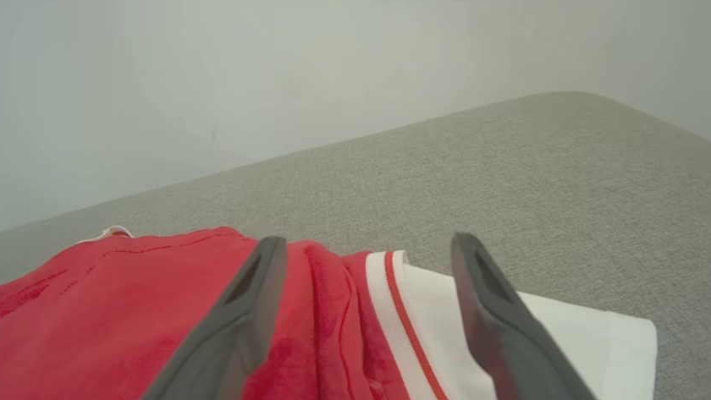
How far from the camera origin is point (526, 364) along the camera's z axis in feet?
0.221

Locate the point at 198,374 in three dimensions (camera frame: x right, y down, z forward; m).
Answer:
(-0.026, 0.029, 0.069)

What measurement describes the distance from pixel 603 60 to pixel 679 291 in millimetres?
539

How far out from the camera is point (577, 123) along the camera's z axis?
374 millimetres

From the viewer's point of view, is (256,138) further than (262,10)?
Yes

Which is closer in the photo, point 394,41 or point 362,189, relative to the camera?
point 362,189

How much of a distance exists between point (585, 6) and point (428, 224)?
0.505 metres

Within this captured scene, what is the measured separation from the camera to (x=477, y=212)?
0.897 ft

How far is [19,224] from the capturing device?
64.7 centimetres

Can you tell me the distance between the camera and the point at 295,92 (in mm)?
602

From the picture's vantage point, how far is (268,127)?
61.9 centimetres

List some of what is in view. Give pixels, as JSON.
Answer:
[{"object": "red cloth", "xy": [10, 374]}]

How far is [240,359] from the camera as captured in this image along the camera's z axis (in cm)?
7.8

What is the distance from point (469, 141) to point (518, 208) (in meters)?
0.122

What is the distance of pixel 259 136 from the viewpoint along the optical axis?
62.3 centimetres

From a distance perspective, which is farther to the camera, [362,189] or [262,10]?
[262,10]

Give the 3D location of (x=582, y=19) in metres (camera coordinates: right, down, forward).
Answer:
(0.326, -0.258, 0.587)

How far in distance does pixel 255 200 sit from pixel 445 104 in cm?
37.1
